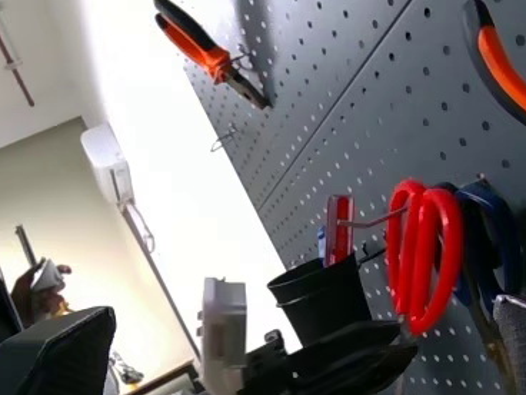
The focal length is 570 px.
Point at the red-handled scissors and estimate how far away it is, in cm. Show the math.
Pixel: (423, 213)
Opposite edges: (425, 189), (425, 331)
Size in pixels = 331 − 189 = 142 px
True size ≈ 8.3 cm
Distance from the camera = focal length × true size / size in pixels = 570 × 8.3 / 142 = 33.3 cm
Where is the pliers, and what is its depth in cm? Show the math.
Pixel: (172, 20)
Opposite edges: (154, 0), (261, 108)
Size in pixels = √((261 − 154)² + (108 − 0)²) = 152 px
True size ≈ 15.3 cm
Distance from the camera = focal length × true size / size in pixels = 570 × 15.3 / 152 = 57.4 cm
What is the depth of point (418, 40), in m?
0.329
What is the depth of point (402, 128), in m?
0.380
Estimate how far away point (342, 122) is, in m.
0.457
